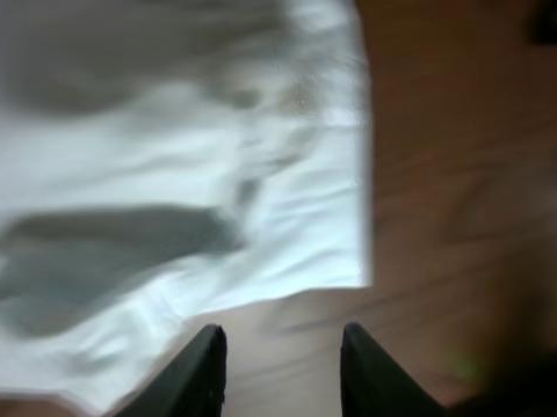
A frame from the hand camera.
Which one's further back, point [335, 253] or point [2, 94]?
Point [335, 253]
What's the depth of point [438, 118] in this frame (inches)? No need to be exact.
9 inches
Give me the depth of point [320, 276]. Give it in inches. No need to be exact.
10 inches
what's the real distance point [335, 253] to point [438, 118]
Give it in inches. No need to be exact.
4 inches
how far is point [320, 276] from point [2, 94] in real life
Give it in inches. No need to be exact.
8 inches
Depth reading at point [389, 182] (inches)? No need to be exact.
10 inches
I need the actual distance from point [411, 71] to point [385, 203], not the on-screen one. Give it in inches. No need to be exact.
3 inches
camera to point [411, 71] distance pls
Give it in inches. No need to be exact.
9 inches
